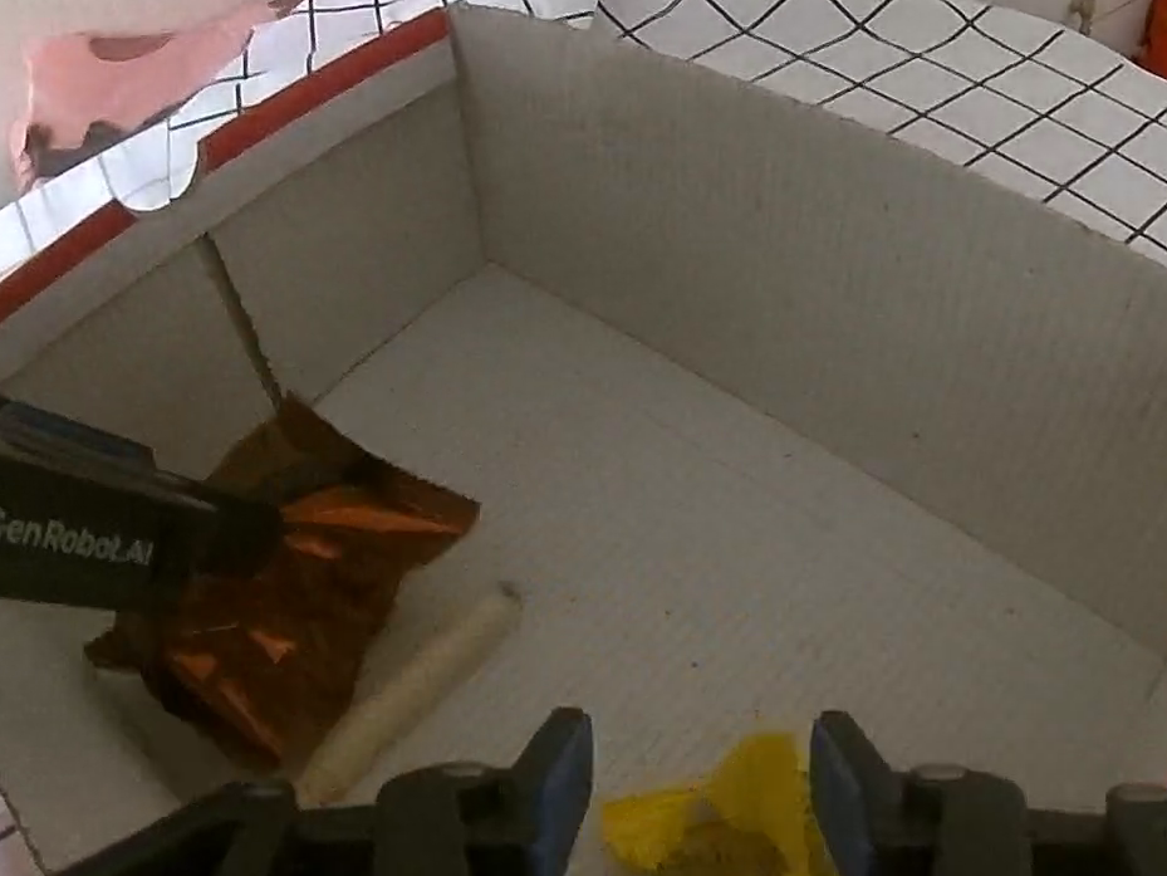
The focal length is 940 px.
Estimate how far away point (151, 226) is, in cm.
21.3
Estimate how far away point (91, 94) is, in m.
0.424
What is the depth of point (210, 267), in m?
0.237
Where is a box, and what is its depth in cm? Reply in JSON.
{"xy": [803, 419], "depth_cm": 27.7}
